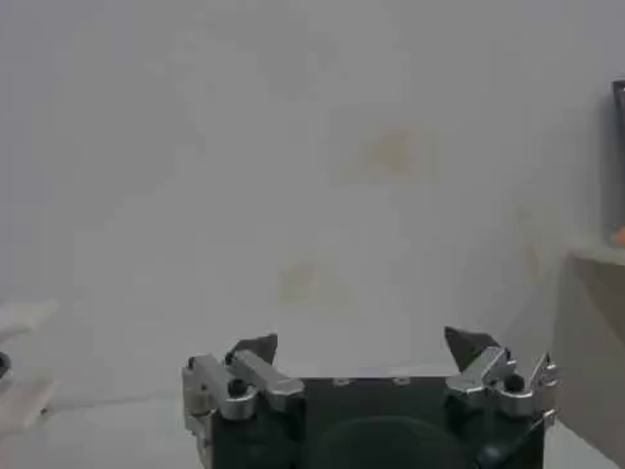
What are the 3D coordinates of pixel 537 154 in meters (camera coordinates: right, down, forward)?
(0.355, -0.125, 0.629)

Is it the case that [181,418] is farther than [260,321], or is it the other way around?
[260,321]

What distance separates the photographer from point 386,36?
0.597 meters

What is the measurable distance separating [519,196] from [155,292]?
562 millimetres

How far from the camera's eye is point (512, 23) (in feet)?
2.011

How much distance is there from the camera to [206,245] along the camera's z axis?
0.594 metres

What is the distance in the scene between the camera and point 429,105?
608 millimetres

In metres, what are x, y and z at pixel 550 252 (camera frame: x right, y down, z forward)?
(0.382, 0.029, 0.639)

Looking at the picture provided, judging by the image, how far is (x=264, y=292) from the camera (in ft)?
1.979

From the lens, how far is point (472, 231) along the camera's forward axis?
2.049 ft

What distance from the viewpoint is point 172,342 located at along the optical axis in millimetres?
598

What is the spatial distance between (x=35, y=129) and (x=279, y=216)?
1.109 ft

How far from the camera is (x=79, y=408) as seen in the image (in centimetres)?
57.8

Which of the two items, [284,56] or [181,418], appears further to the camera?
[284,56]

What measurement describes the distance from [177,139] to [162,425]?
14.37 inches

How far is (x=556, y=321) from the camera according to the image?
64.5 cm

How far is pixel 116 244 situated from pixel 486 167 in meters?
0.550

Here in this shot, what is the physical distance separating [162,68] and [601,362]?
32.27 inches

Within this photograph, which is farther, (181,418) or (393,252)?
(393,252)

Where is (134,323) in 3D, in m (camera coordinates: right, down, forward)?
(-0.248, 0.123, 0.593)

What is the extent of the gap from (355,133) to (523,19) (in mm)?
319
